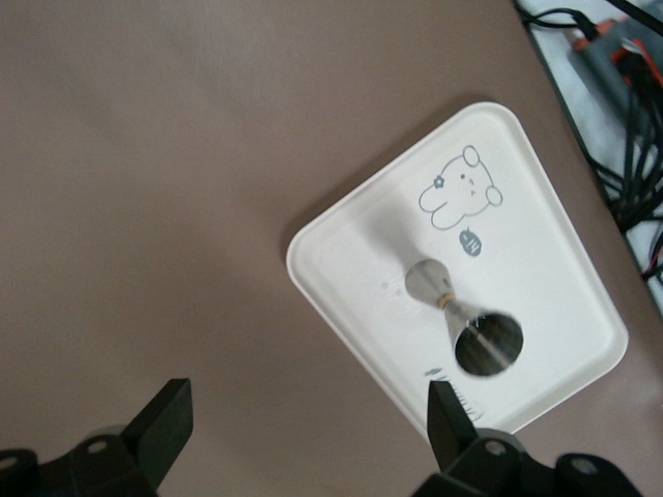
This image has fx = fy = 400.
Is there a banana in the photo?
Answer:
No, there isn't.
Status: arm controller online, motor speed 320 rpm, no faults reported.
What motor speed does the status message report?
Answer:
The status message reports a motor speed of 320 rpm.
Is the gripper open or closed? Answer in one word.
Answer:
Open
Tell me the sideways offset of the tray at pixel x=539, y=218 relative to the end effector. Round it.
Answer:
Maybe 0.19 m right.
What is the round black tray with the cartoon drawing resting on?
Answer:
The tray is actually white and rectangular with rounded corners, and it rests on a plain brown surface.
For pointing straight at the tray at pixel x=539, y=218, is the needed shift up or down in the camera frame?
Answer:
Up in the wrist-cam view.
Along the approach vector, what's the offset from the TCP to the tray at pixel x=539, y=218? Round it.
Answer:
0.20 m more.
